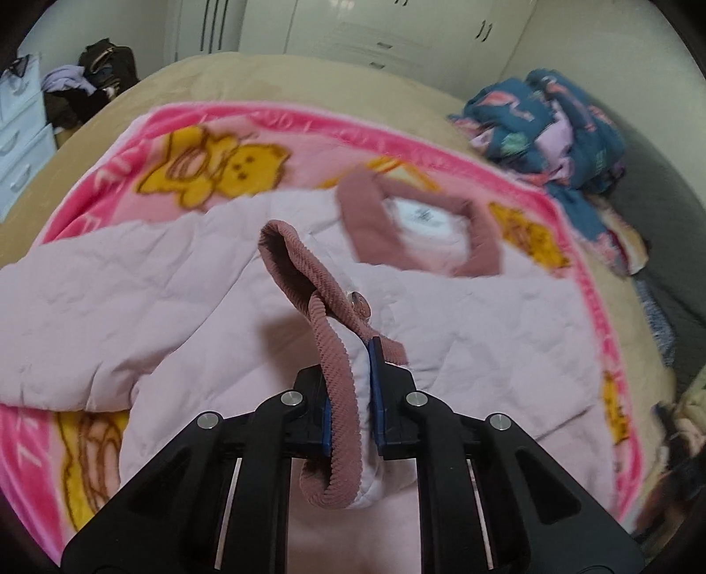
> How far back from the lens is the spot at pixel column 134, row 174? Use centimeters.
27.8 centimetres
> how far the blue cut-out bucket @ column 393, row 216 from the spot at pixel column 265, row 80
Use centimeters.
blue cut-out bucket not visible
> In terms of distance to the camera, which is greater: the spot at pixel column 464, row 157 or the spot at pixel column 146, row 216?
the spot at pixel column 464, row 157
> Determine whether the pale pink quilted jacket @ column 185, row 291 is positioned at a distance of less than 10 centimetres from the camera.
no
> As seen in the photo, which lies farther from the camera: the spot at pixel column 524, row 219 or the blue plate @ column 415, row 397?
no blue plate in this image
